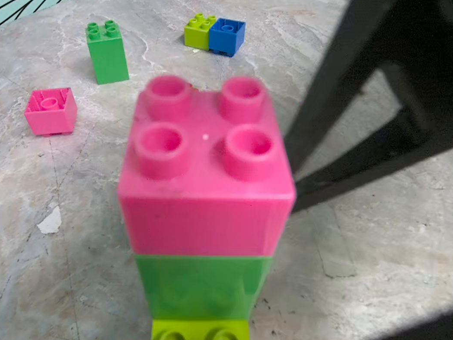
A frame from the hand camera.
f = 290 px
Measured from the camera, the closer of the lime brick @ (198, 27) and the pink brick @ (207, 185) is the pink brick.
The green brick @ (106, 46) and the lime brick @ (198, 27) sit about 5 inches from each other.
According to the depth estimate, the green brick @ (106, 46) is 11 inches from the camera.
